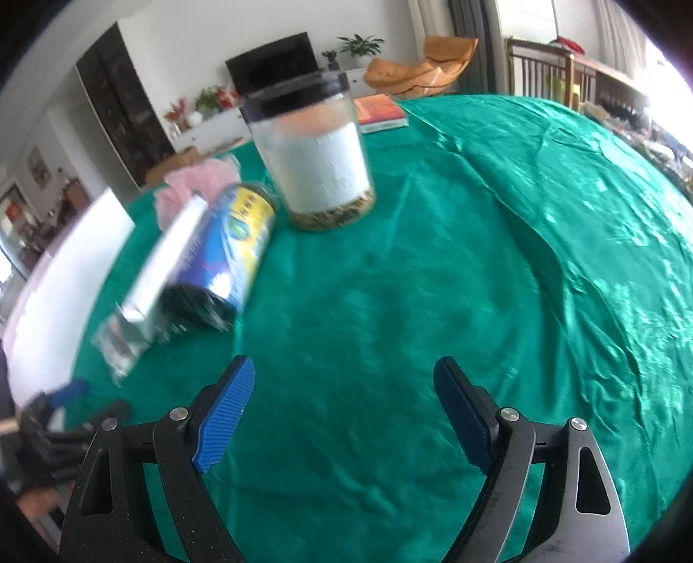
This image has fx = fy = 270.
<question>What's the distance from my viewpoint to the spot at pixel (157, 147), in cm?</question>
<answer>I'd estimate 228.6 cm.</answer>
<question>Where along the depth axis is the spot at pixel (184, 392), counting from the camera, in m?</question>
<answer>Depth: 0.154 m.</answer>
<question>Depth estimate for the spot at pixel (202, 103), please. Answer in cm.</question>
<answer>209.3 cm or so.</answer>
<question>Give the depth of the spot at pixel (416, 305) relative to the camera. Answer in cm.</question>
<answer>15.6 cm, roughly.</answer>
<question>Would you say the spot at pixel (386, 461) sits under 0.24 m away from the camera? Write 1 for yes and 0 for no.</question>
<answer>1</answer>
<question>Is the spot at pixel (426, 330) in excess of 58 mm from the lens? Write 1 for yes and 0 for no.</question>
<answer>1</answer>
